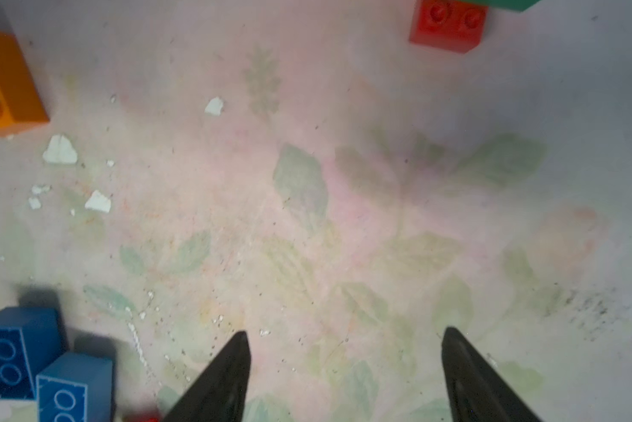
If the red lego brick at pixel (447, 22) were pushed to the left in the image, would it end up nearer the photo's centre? Yes.
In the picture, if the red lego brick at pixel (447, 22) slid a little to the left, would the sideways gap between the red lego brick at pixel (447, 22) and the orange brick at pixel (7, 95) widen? No.
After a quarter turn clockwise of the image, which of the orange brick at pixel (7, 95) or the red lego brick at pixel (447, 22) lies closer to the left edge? The orange brick.
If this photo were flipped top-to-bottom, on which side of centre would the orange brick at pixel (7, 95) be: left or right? Left.
